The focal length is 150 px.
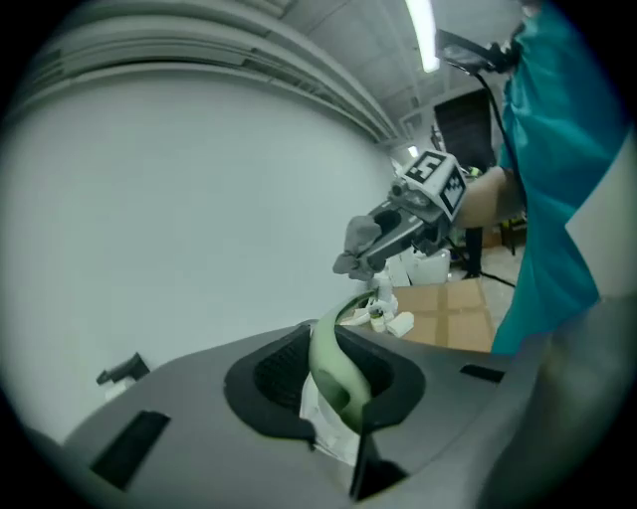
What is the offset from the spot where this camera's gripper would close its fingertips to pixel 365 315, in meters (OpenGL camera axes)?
(0.261, -0.310, -0.698)

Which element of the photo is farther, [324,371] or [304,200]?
[304,200]

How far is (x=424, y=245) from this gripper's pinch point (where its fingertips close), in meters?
0.209

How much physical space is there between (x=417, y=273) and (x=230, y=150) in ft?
7.501

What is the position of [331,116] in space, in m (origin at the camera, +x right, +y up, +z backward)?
(0.161, 1.691, -1.487)

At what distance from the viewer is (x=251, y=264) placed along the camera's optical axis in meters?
0.609

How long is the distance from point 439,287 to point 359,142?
7.049 ft

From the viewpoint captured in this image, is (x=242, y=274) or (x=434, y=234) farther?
(x=242, y=274)

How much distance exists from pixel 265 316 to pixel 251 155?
81.8 centimetres

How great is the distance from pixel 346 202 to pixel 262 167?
0.753m

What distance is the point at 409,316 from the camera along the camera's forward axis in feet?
2.100

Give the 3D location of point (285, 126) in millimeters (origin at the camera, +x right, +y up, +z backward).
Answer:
(-248, 930, -903)

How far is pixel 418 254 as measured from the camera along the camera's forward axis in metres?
1.766

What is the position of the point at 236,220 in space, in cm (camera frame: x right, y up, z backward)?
(-35.7, 14.1, -59.7)

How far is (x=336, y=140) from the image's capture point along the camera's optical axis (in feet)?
4.573

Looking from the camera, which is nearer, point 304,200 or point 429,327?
point 429,327

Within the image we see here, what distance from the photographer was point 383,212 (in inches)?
8.96

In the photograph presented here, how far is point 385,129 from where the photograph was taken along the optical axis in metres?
2.108

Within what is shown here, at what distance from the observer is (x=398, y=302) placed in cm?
84.2

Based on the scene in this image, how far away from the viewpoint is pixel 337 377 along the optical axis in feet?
0.199

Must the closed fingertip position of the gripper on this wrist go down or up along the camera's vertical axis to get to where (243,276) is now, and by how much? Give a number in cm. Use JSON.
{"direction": "down", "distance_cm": 4.6}

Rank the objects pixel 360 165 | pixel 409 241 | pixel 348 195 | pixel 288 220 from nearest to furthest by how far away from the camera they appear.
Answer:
pixel 409 241 < pixel 288 220 < pixel 348 195 < pixel 360 165

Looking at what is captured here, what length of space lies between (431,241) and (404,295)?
0.827 metres

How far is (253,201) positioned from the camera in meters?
0.665

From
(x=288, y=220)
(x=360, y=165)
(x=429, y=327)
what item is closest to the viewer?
(x=429, y=327)

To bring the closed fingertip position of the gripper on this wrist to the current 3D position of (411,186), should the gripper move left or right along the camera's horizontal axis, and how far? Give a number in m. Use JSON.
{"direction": "right", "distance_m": 0.124}

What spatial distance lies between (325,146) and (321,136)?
12.1 cm
